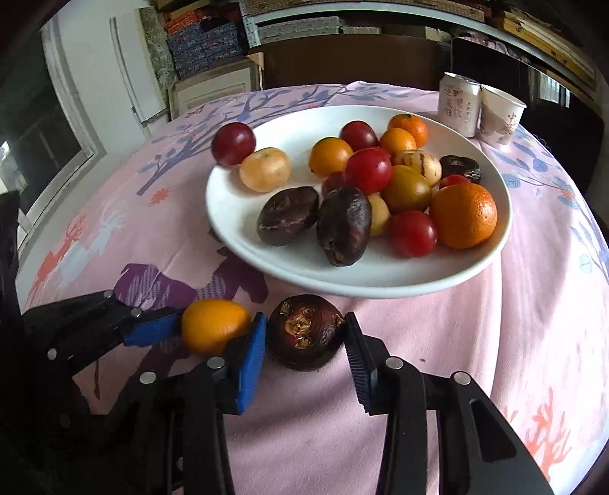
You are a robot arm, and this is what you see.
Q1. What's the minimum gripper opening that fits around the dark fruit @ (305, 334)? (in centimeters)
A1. 3.8 centimeters

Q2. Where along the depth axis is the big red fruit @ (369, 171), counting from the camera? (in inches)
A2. 5.1 inches

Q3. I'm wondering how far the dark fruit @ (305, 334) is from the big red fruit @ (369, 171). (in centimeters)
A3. 9.8 centimeters

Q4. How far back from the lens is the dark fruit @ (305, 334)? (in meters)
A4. 0.109 meters

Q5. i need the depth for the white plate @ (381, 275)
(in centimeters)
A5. 13.1 centimeters

